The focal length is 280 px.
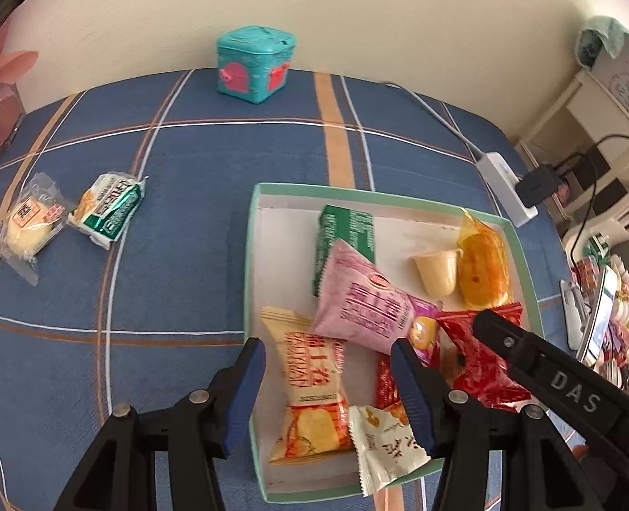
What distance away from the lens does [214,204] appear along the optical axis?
0.734 ft

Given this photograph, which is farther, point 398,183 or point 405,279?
point 398,183

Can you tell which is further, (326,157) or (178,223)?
(326,157)

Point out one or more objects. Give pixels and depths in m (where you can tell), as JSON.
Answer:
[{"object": "orange-red chip pack", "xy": [312, 396], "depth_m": 0.140}, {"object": "green-rimmed white tray", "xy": [256, 244]}, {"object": "green box", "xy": [345, 235]}, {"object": "teal toy box", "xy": [256, 64], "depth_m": 0.246}, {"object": "cream pack", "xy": [385, 441], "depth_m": 0.141}, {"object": "pink Swiss-roll pack", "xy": [363, 307], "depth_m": 0.152}]

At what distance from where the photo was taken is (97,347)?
6.06 inches

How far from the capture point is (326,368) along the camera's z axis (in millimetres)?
148

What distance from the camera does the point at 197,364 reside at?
170 millimetres

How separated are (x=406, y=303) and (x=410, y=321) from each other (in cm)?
1.2

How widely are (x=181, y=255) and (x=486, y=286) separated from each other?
10.08 inches

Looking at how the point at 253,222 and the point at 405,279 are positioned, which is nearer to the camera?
the point at 253,222

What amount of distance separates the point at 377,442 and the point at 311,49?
473mm

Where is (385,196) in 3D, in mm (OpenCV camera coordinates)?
(62, -53, 233)

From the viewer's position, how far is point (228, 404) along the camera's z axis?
0.069m

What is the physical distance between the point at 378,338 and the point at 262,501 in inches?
5.79

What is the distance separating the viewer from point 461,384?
15.2cm

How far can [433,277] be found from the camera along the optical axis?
21.0 cm

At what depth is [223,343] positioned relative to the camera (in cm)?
18.0

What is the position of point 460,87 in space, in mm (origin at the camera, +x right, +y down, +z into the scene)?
(265, -322, 390)
